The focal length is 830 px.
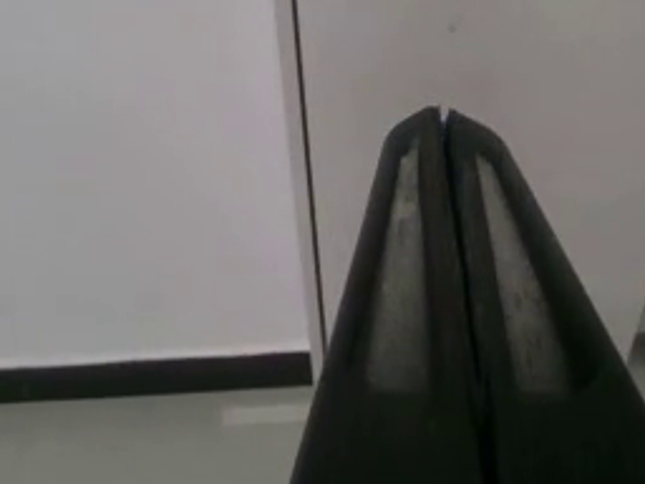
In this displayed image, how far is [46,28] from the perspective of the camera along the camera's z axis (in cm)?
88.1

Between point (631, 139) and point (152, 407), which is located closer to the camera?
point (631, 139)

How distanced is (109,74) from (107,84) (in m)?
0.015

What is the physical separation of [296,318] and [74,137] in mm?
427

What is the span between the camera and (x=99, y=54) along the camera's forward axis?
901mm

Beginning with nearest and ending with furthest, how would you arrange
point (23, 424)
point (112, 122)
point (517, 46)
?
point (517, 46) < point (112, 122) < point (23, 424)

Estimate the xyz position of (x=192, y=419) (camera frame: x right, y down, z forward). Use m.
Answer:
(-0.195, 0.269, 1.309)

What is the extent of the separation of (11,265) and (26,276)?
0.082 feet

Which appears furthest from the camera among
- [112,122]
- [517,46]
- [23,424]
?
[23,424]

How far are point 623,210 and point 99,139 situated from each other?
2.019 feet

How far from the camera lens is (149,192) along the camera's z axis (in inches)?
41.33

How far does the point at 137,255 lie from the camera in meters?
1.131

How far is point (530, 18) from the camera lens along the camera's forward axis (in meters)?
0.506

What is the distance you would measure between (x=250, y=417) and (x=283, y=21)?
0.912 metres

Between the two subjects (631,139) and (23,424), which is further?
(23,424)

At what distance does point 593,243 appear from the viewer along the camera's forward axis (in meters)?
0.663

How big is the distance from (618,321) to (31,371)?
0.902m

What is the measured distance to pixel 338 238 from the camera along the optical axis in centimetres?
63.7

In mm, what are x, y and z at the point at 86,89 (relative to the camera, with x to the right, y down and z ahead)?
(-261, -171, 934)

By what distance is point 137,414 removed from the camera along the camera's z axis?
1.323 metres

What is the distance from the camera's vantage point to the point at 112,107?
3.120ft

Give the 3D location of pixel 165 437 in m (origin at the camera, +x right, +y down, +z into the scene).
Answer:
(-0.234, 0.291, 1.294)

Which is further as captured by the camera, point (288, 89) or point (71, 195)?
point (71, 195)
